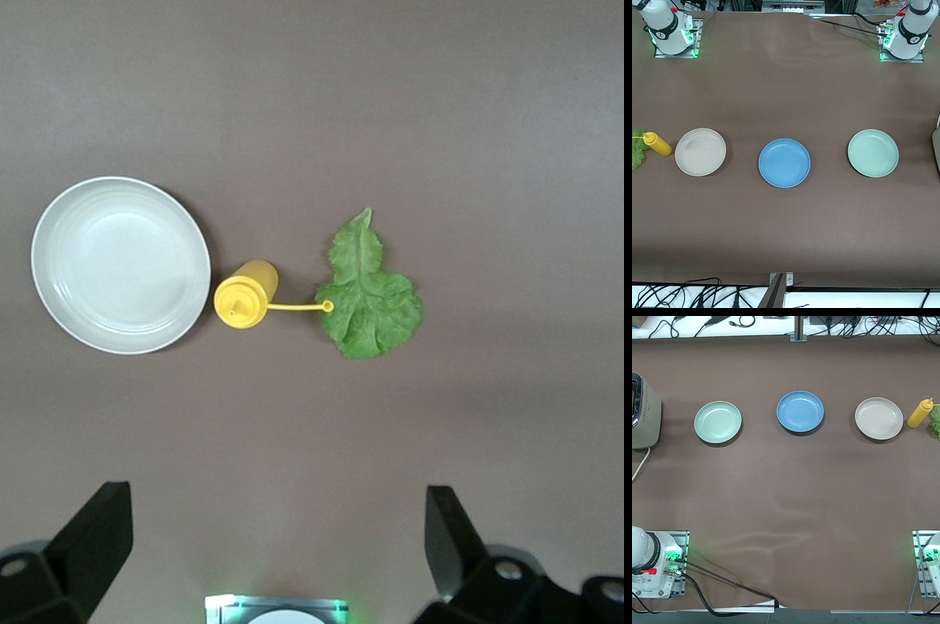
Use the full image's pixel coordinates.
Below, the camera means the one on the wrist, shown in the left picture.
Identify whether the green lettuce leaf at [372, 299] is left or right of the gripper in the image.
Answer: right
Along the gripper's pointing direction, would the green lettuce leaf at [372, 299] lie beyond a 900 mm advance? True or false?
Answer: false
